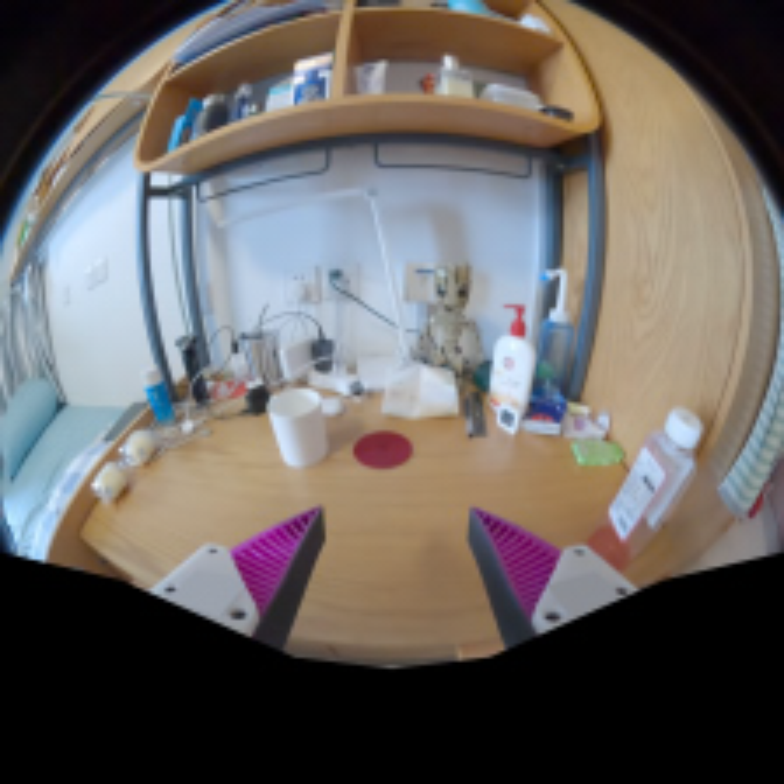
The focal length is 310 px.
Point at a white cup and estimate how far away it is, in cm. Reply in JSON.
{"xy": [302, 428], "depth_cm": 38.3}
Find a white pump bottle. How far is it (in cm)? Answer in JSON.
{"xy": [516, 365], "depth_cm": 46.0}
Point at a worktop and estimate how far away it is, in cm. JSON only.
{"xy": [393, 491], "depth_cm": 37.5}
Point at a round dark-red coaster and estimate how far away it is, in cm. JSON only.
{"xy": [383, 449], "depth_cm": 44.8}
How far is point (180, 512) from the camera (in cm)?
32.0
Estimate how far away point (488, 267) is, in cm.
61.4
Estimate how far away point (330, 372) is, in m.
0.611
